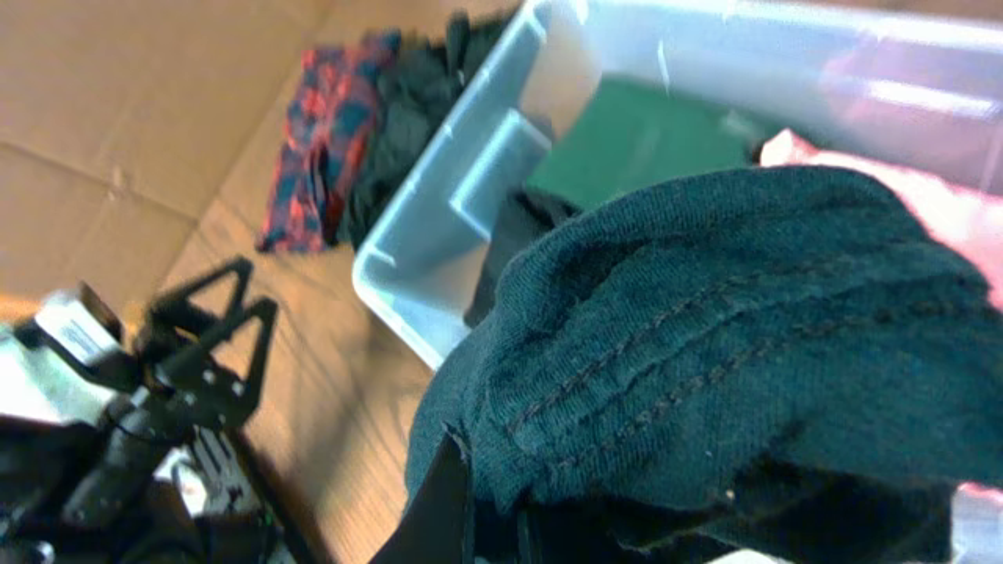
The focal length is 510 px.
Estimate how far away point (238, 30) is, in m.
0.80
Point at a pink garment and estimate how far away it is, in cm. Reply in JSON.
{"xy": [959, 212], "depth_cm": 26.3}
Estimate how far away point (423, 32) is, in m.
0.69
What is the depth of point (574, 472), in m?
0.07
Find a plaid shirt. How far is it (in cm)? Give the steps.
Location: (336, 112)
Endpoints: (300, 250), (350, 48)
Size in pixels = √((350 - 300)² + (250 - 48)²) = 208 px
Real size ≈ 28.2 cm
Depth = focal length × real size / size in pixels = 510 × 28.2 / 208 = 69.1 cm
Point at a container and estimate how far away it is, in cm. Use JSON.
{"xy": [879, 80], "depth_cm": 24.9}
